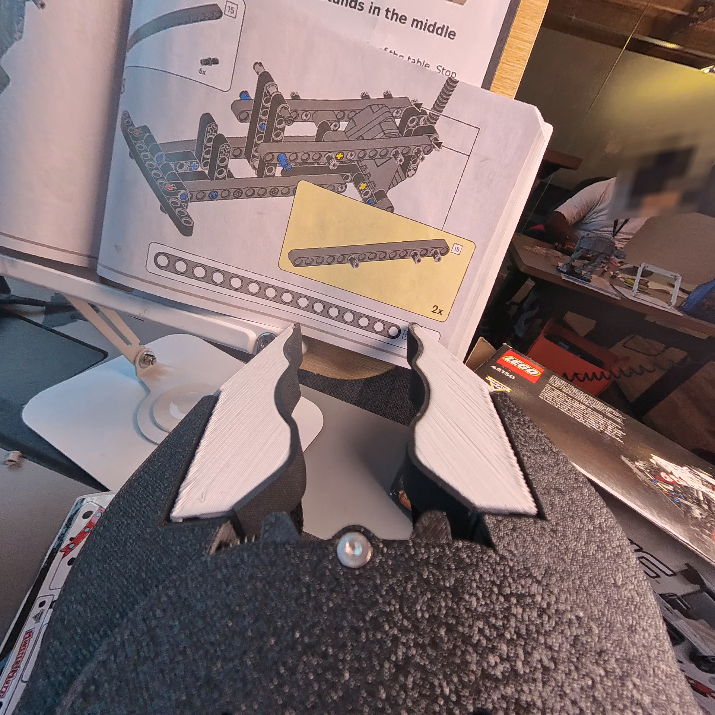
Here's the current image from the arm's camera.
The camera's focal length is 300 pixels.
Tell me the distance from the viewpoint to the point at (304, 299). Answer: 14.7 centimeters
Say how much deeper the point at (584, 284) sits than the point at (281, 56). Answer: 109.5 centimeters
If I'm looking through this camera, how far away is the point at (309, 89)? Answer: 12.5 centimeters
The point at (281, 56) is how far from the point at (153, 202)? Answer: 8.0 centimeters
If you stretched a string from the point at (126, 105) straight to the point at (304, 299), how long would it be? Answer: 10.9 centimeters
Does the point at (126, 105) lie beyond 30 centimeters of the camera? Answer: no
